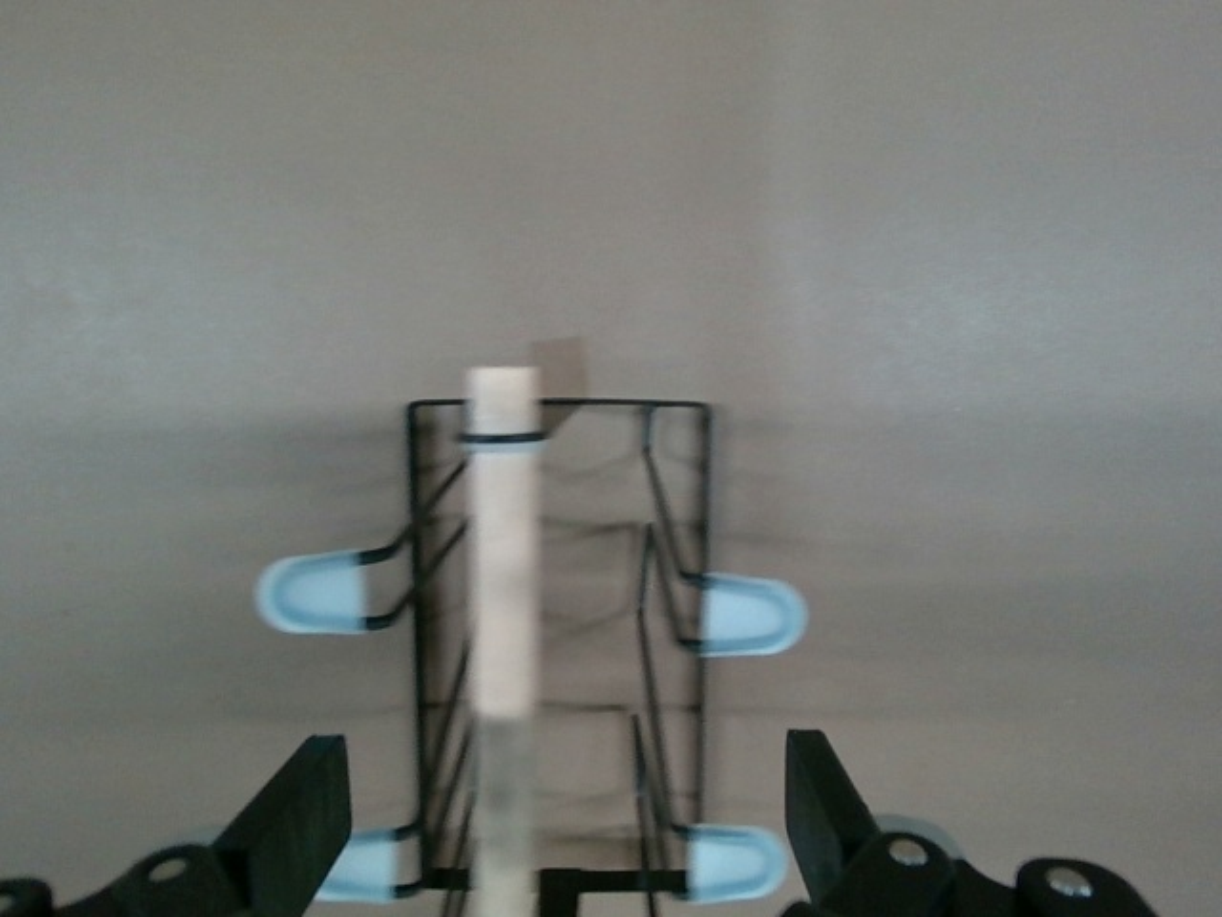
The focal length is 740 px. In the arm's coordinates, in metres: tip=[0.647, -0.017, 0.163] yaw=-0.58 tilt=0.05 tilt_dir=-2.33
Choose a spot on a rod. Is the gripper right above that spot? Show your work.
Rod: at (506, 633)
Where the gripper would land: (597, 557)
Gap right in the picture: about -0.015 m
Gap up in the picture: about 0.023 m (measured parallel to the ground, though from here the point appears below the landing spot)
Picture right, in the arm's axes = (cos(yaw), sin(yaw)) = (cos(-0.58), sin(-0.58)) = (0.836, -0.548)
Picture up, in the arm's axes = (-sin(yaw), cos(yaw)) = (0.548, 0.836)
Move = gap right * picture right + gap up * picture up = -0.015 * (0.836, -0.548) + 0.023 * (0.548, 0.836) = (0.000, 0.027) m
Target = tip + move = (0.647, -0.017) + (0.000, 0.027) = (0.647, 0.010) m
Distance to move = sqrt(0.000^2 + 0.027^2) = 0.027 m
Lined up (within 0.02 m)? 0.027 >= 0.02, so no
